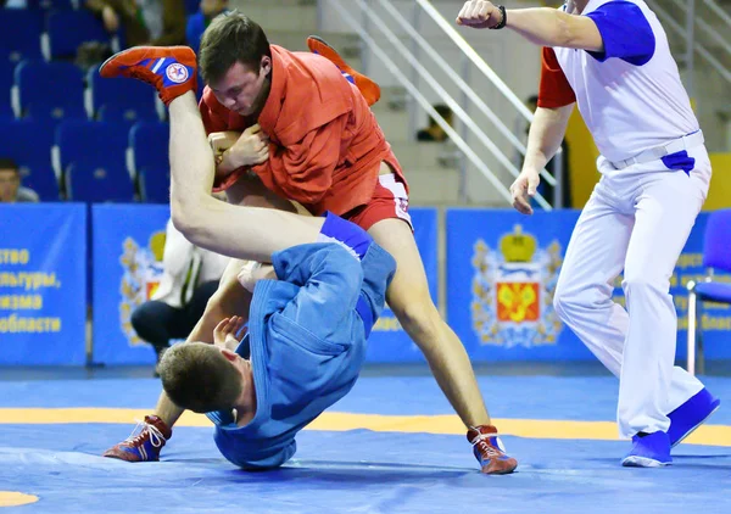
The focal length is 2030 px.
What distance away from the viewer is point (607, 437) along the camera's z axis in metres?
7.27

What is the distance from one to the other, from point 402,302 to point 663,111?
105cm

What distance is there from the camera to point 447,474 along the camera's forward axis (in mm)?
5709

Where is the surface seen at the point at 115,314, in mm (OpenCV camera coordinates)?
(-1473, 340, 11948)

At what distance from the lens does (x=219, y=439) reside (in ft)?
18.4

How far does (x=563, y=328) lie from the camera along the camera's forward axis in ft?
40.8

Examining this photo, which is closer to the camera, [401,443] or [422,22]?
[401,443]

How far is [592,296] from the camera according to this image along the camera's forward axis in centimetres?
654

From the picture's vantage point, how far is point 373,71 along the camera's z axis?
1763cm

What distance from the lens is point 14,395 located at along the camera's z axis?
9.70 m

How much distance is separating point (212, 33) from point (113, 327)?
6565 millimetres

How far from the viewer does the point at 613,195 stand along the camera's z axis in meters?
6.44

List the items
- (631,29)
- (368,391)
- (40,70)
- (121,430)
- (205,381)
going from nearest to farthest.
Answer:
(205,381)
(631,29)
(121,430)
(368,391)
(40,70)

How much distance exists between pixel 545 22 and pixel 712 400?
4.85 feet

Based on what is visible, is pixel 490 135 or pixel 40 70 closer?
pixel 40 70

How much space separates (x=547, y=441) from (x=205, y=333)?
140 centimetres

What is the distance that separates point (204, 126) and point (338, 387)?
1154 millimetres

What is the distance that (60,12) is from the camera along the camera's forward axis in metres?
16.2

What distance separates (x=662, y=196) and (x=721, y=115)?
9.92 meters

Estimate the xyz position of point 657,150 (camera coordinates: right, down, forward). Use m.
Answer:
(0.90, -0.33, 6.28)

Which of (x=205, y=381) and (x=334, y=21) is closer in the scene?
(x=205, y=381)

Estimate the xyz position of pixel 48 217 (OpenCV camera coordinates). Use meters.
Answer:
(-1.88, -0.23, 12.02)

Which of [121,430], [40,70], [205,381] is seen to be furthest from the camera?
[40,70]
